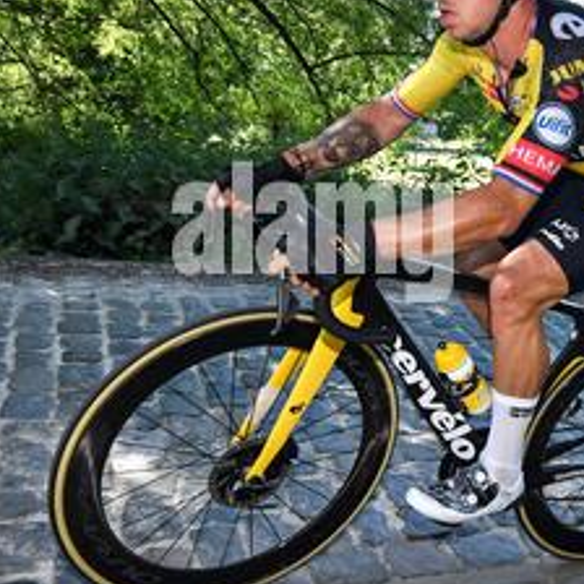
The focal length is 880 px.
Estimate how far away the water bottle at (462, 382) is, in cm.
332.0
